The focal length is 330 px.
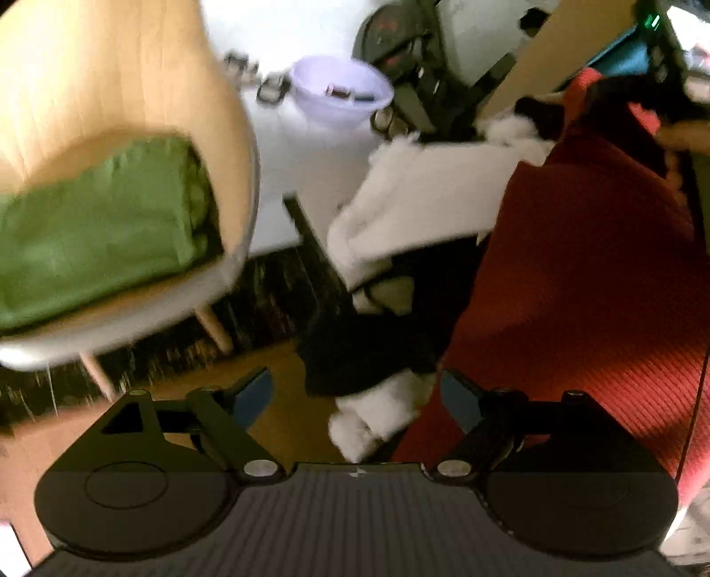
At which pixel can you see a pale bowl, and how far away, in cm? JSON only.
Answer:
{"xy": [342, 93], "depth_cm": 120.5}

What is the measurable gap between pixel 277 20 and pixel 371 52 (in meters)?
0.494

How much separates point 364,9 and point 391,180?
1513mm

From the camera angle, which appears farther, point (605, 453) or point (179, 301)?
point (179, 301)

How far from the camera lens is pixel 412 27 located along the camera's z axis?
1.012m

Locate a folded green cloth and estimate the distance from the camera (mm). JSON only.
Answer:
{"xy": [98, 235], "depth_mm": 356}

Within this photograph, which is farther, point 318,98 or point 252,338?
point 318,98

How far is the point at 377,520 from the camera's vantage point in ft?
0.153

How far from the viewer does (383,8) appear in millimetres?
1089

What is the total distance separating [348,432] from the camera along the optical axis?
1.318 ft

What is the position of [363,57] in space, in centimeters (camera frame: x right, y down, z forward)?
(2.1, -110.7, 127.6)

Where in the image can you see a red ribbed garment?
(577, 275)

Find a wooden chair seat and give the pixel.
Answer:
[111,80]

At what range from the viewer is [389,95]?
1.152 m

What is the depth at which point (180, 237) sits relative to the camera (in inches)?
15.45

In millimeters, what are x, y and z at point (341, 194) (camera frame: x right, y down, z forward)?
(-66, -376, 1239)

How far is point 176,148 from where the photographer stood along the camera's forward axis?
1.395 ft

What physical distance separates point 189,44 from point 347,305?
0.503m

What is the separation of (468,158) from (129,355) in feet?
3.025

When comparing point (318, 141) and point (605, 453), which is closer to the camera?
point (605, 453)

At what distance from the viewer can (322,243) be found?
411 millimetres
